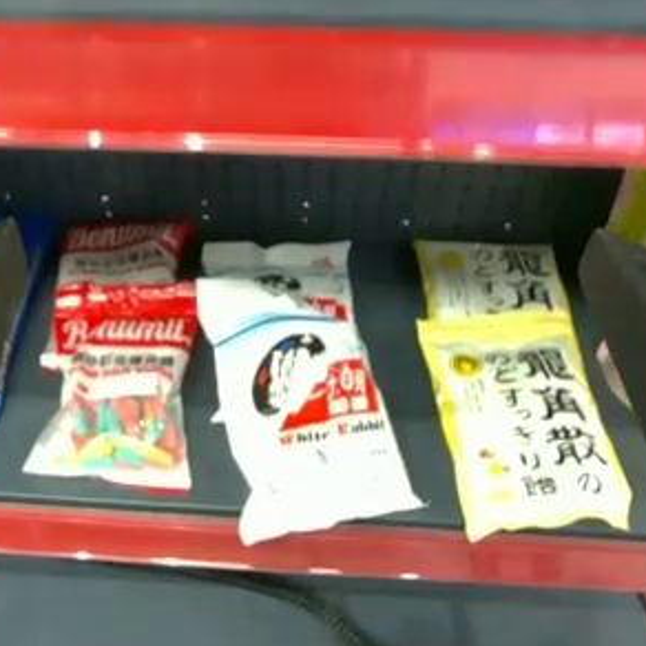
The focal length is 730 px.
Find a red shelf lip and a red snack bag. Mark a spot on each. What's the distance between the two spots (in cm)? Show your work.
Red shelf lip: at (315, 91), depth: about 21.3 cm
Red snack bag: at (113, 434), depth: about 47.2 cm
Offset across the image: about 18.9 cm
Depth offset = 47.2 - 21.3 = 25.9 cm
Distance = sqrt(offset across the image^2 + depth offset^2) = sqrt(18.9^2 + 25.9^2) = 32.1 cm
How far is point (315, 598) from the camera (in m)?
0.72
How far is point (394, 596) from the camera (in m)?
0.72
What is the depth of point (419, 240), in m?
0.59
